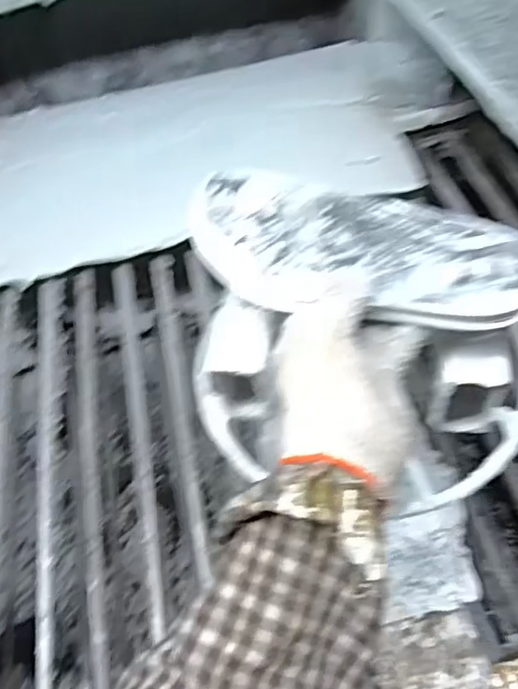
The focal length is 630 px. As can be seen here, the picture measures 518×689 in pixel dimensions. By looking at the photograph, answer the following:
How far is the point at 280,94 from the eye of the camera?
1369mm

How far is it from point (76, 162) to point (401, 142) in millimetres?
652

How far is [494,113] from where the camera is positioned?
0.954 meters

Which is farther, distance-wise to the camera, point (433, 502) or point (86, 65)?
point (86, 65)

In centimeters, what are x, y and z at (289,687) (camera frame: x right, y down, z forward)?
(1.6, 17.5, 32.5)

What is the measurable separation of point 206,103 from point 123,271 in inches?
21.48

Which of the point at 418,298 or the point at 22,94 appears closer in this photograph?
the point at 418,298

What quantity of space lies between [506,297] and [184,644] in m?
0.278

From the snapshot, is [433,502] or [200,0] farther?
[200,0]

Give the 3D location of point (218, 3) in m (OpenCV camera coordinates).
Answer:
(-0.110, -0.937, 1.720)

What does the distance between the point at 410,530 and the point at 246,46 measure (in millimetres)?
1484

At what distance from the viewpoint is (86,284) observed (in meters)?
1.080

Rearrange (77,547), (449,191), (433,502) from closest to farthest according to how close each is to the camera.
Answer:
1. (433,502)
2. (77,547)
3. (449,191)

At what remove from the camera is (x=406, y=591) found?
0.631m

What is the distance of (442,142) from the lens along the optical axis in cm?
120.8

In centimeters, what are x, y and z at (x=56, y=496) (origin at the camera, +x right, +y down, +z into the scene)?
(-26.7, 20.0, 83.8)

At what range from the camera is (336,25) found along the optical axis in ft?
5.371

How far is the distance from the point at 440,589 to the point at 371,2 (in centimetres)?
119.8

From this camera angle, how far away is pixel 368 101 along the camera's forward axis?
4.051 ft

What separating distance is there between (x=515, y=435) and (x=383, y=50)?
1.048 m

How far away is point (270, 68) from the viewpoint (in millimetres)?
1444

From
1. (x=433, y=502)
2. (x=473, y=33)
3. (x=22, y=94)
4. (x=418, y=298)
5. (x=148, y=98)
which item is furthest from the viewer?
(x=22, y=94)

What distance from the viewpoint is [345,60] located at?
1341 millimetres
